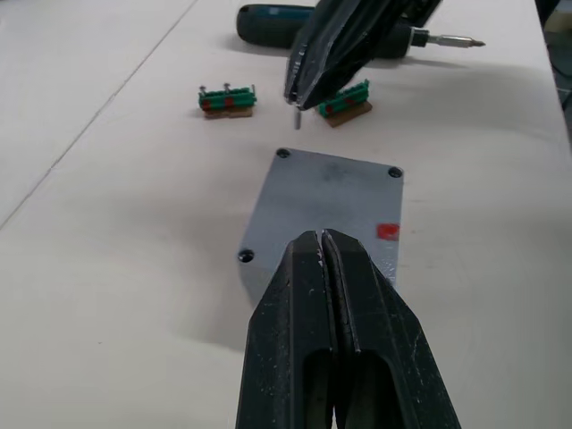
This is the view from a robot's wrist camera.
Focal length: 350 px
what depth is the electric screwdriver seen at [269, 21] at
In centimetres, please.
34 cm

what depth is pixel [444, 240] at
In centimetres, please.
23 cm

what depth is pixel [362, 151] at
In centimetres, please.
28 cm

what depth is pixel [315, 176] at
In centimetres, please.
19 cm

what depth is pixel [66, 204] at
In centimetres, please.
25 cm

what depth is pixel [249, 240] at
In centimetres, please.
17 cm

